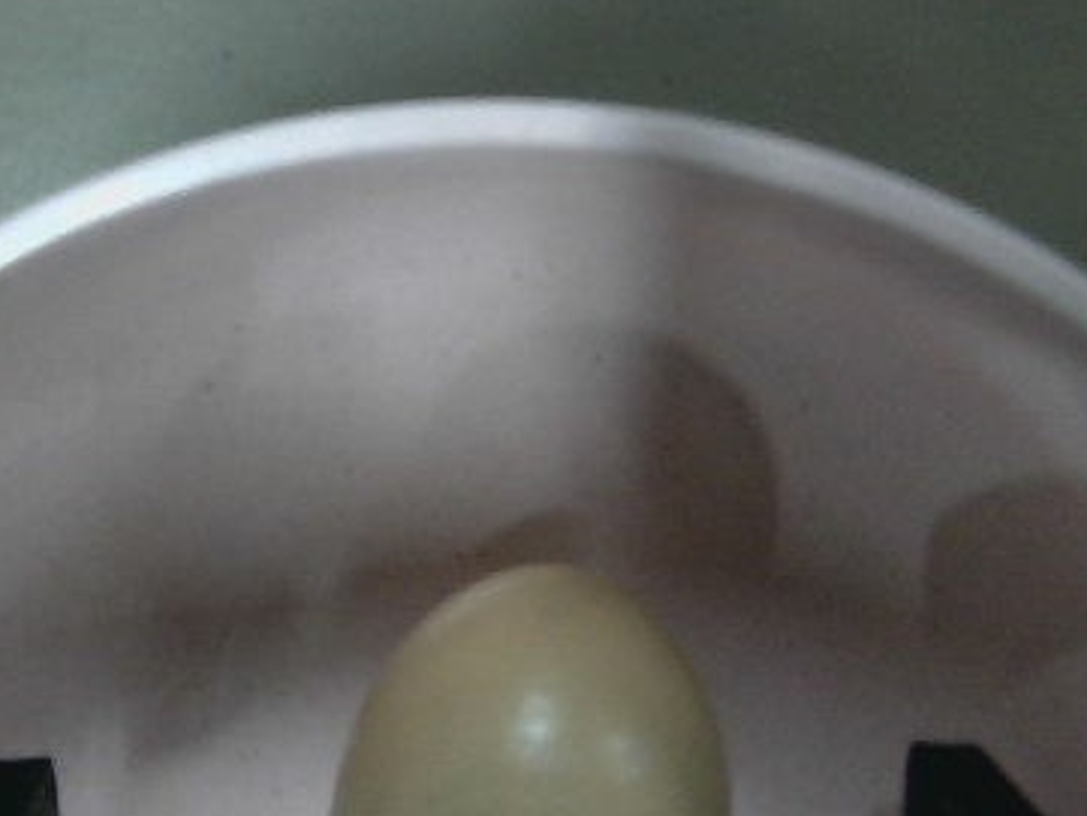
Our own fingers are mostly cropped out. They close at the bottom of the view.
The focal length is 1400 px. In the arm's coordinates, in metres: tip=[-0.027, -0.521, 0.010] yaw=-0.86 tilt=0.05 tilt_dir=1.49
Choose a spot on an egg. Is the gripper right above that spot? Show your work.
Egg: at (528, 793)
Spot straight below the gripper: (471, 792)
Gap right in the image ≈ 0.005 m
Gap up in the image ≈ 0.009 m
Image right, in the arm's axes = (cos(yaw), sin(yaw)) = (cos(-0.86), sin(-0.86)) = (0.652, -0.758)
Image up, in the arm's axes = (-sin(yaw), cos(yaw)) = (0.758, 0.652)
Move = gap right × image right + gap up × image up = 0.005 × (0.652, -0.758) + 0.009 × (0.758, 0.652) = (0.010, 0.002) m
New position = tip + move = (-0.027, -0.521) + (0.010, 0.002) = (-0.017, -0.519) m
Distance to move = √(0.010² + 0.002²) = 0.010 m
Lined up (within 0.02 m)? 0.010 < 0.02, so yes
